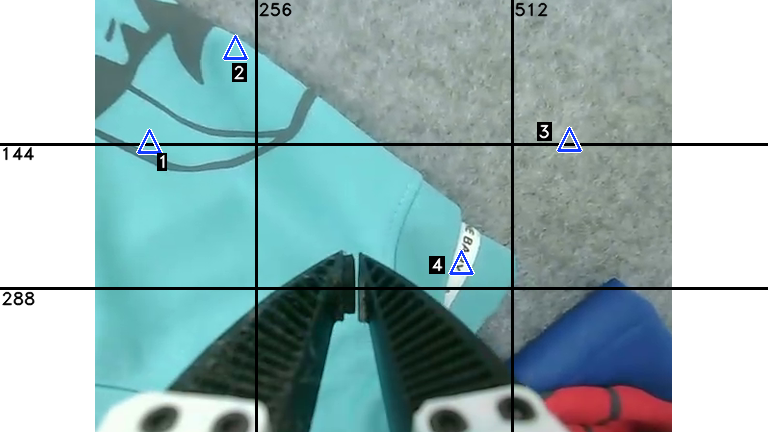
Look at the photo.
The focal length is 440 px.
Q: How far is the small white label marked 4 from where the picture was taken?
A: 6.4 in
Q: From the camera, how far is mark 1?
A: 6.1 in
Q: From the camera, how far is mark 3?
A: 6.9 in
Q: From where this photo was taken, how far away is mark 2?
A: 6.0 in
